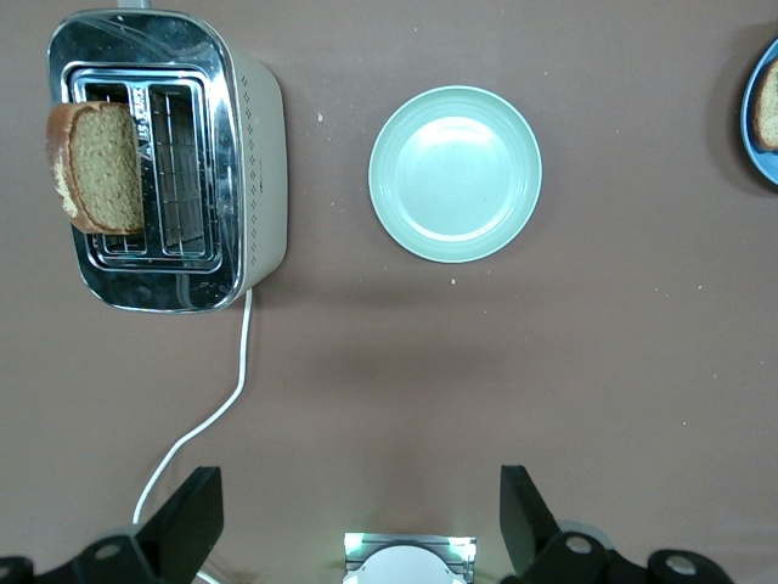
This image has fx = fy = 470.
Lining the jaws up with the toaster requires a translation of 14.1cm to the left and 19.4cm up.
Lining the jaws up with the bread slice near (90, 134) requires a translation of 22.5cm to the left and 17.0cm up.
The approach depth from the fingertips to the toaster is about 23.5cm.
